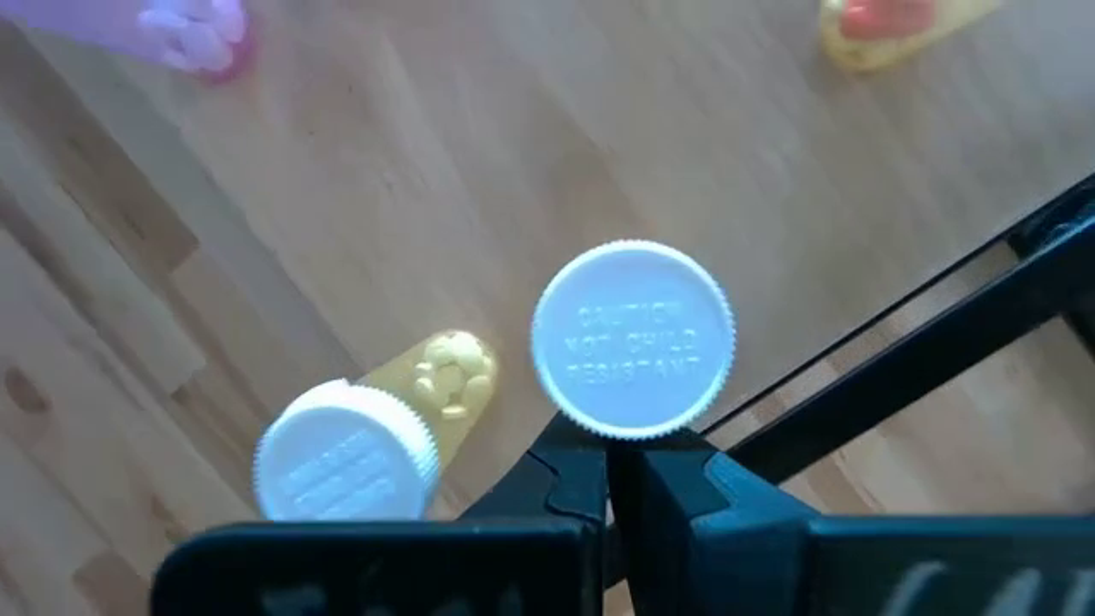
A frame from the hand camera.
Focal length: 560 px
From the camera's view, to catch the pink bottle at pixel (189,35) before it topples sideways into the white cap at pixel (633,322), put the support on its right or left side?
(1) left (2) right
2
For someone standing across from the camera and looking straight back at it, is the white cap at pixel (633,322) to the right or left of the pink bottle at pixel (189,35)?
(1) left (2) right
1
